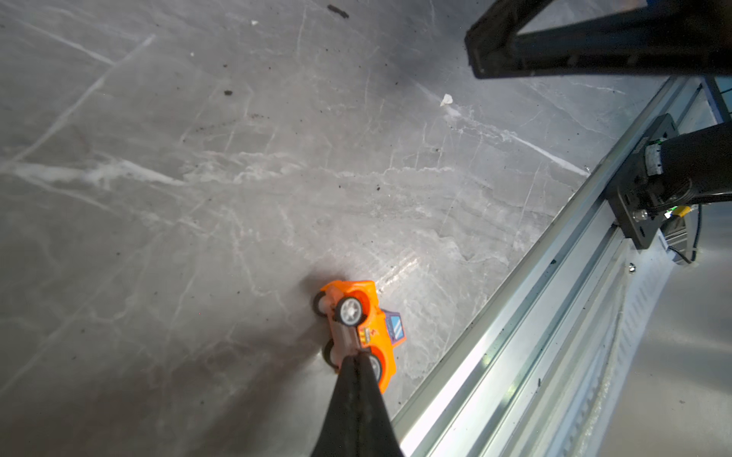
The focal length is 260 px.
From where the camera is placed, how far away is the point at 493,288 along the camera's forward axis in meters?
0.175

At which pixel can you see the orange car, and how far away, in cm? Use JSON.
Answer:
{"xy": [358, 324], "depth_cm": 10.4}

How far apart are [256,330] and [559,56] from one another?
15.4cm

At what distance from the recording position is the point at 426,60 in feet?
0.587

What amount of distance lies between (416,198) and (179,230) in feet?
0.405

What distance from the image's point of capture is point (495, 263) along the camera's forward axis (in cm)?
17.9

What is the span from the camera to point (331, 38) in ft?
0.495

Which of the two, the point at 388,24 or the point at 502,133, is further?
the point at 502,133

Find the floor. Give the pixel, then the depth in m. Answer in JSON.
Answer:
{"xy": [198, 158], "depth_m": 0.115}

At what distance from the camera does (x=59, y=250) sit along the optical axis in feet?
0.304

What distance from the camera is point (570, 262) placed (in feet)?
0.707

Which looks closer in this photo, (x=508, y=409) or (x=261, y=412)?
(x=261, y=412)

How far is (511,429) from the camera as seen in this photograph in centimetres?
16.6

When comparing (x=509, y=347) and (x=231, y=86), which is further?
(x=509, y=347)

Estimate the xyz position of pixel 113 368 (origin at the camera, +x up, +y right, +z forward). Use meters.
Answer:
(-0.050, -0.089, 0.094)

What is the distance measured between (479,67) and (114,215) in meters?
0.153

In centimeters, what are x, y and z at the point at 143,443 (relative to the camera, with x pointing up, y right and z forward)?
(-7.6, -7.9, 9.4)

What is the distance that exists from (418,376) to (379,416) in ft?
0.296

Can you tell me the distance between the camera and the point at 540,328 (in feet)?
0.624
